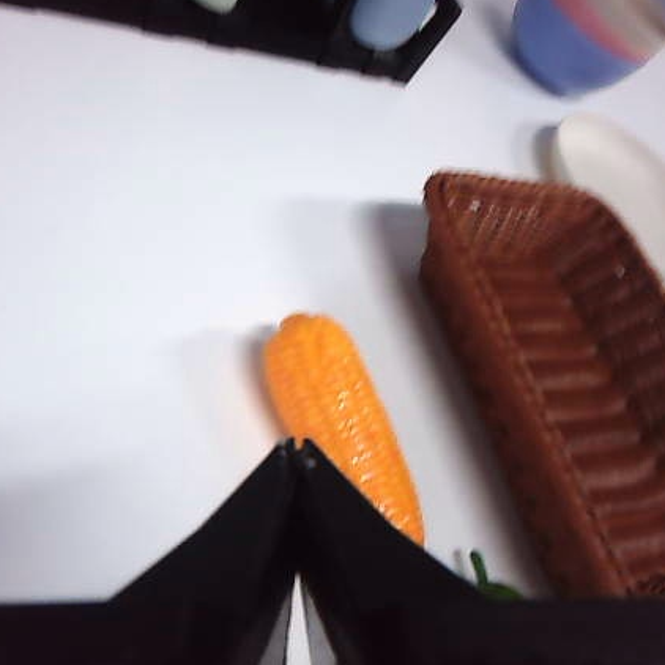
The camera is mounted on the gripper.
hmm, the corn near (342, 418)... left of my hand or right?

Right.

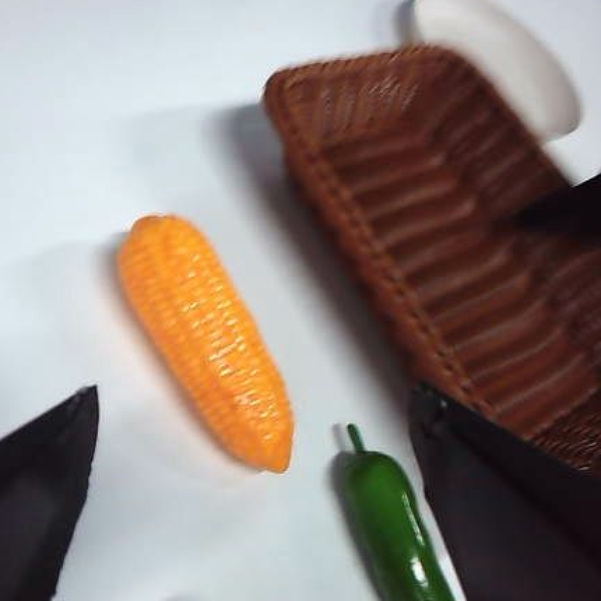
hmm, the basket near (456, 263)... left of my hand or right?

Right.

